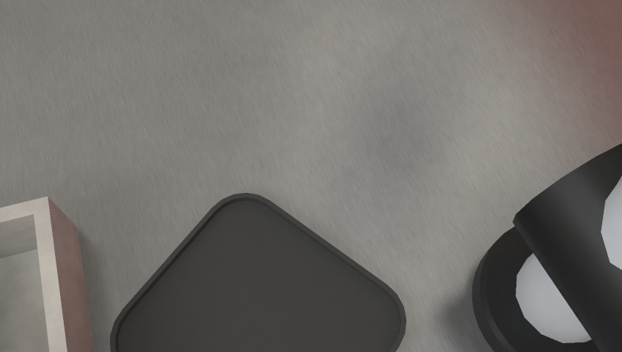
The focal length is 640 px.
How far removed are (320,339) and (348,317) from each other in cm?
3.1

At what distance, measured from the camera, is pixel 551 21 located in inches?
27.15

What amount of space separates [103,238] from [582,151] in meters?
0.463

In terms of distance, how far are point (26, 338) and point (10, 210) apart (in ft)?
0.375

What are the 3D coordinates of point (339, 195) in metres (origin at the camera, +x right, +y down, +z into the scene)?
(0.027, 0.018, 0.604)

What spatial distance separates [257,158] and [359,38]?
0.572 ft

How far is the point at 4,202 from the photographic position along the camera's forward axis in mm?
596

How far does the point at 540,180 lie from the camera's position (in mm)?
613

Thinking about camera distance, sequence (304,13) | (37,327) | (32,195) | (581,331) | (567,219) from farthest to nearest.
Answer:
(304,13), (32,195), (37,327), (581,331), (567,219)

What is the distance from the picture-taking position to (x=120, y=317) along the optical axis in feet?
1.779

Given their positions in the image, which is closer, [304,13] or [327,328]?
[327,328]

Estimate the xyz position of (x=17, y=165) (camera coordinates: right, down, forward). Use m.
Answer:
(-0.280, -0.010, 0.611)

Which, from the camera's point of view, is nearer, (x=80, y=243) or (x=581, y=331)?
(x=581, y=331)

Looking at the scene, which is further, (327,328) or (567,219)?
(327,328)

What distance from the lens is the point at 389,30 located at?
2.237 ft

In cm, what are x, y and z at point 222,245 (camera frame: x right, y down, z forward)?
(-8.0, 6.3, 57.9)

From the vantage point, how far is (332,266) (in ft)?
1.877

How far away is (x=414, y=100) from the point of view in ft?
2.124

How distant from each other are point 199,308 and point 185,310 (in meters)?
0.012

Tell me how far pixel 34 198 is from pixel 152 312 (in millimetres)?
161

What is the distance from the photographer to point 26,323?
548 millimetres

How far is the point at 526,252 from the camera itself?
547 mm

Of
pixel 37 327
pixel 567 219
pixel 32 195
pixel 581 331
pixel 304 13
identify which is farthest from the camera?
pixel 304 13
